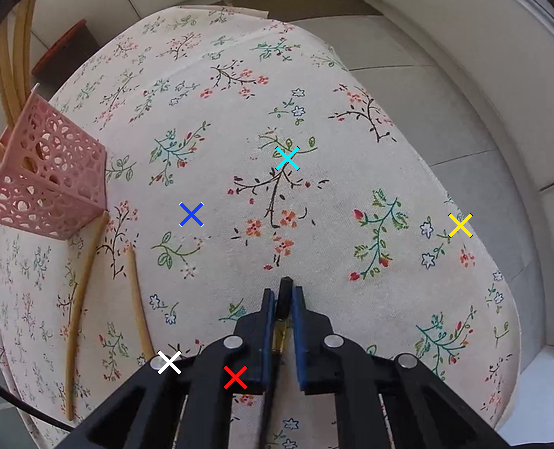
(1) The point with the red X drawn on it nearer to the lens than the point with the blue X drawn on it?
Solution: Yes
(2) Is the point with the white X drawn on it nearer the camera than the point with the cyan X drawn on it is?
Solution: Yes
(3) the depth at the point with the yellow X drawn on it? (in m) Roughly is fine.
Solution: 0.15 m.
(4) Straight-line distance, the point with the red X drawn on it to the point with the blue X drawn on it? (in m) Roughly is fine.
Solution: Around 0.10 m.
